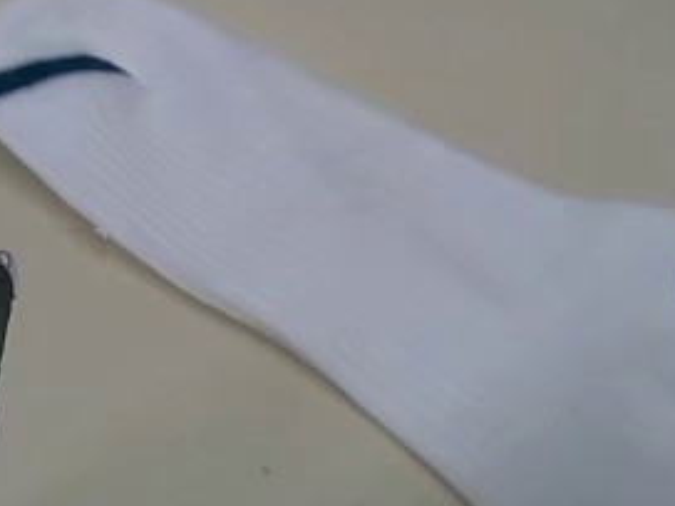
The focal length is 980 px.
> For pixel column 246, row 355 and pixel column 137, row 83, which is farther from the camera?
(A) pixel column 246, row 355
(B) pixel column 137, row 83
(B) pixel column 137, row 83
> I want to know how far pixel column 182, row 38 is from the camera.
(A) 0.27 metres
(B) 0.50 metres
(A) 0.27 metres
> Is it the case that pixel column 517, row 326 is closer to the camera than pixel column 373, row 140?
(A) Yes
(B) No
(A) Yes
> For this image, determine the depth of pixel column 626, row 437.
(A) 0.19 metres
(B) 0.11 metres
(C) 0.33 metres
(A) 0.19 metres
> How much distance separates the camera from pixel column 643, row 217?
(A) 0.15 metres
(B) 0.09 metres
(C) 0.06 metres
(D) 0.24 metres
(D) 0.24 metres
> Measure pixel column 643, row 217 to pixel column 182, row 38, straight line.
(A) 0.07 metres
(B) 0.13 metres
(B) 0.13 metres
